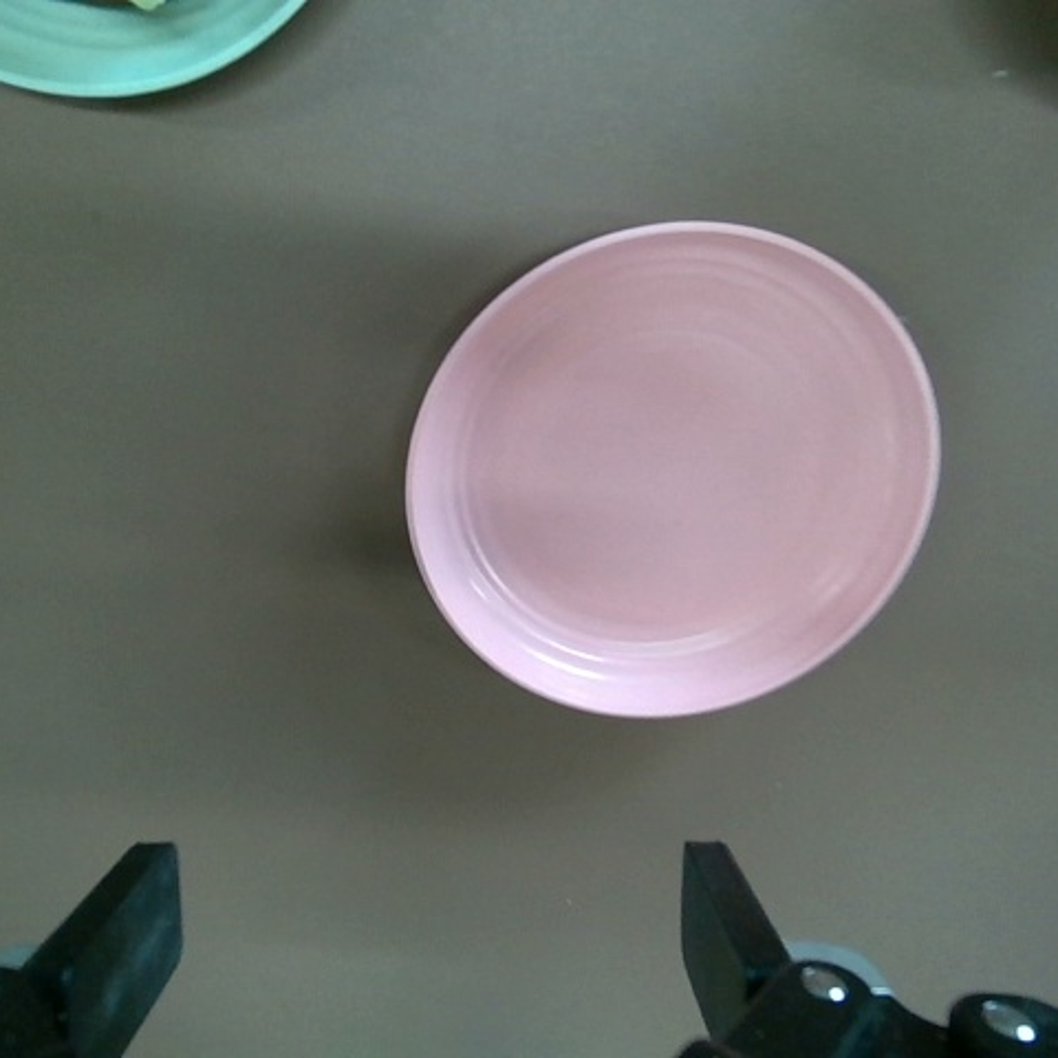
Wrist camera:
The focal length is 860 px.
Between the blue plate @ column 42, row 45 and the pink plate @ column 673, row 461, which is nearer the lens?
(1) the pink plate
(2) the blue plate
2
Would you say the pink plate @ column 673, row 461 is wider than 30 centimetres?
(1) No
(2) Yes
1
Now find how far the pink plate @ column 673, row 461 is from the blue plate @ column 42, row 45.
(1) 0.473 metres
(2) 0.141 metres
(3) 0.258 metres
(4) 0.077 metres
3
